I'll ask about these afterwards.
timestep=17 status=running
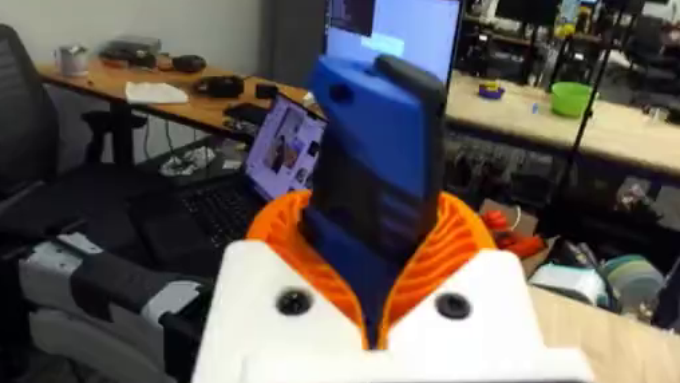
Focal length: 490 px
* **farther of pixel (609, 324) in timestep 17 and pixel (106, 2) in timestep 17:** Pixel (106, 2) in timestep 17
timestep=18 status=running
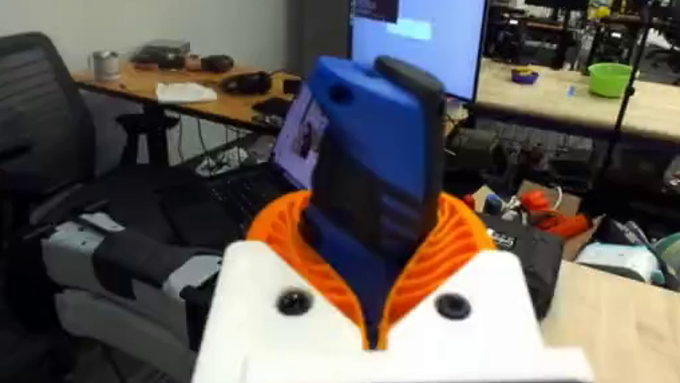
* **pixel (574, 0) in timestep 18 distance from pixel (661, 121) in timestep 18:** 3.20 m
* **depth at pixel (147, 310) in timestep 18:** 0.45 m
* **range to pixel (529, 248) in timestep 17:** 1.09 m
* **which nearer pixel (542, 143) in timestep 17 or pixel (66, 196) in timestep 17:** Pixel (66, 196) in timestep 17
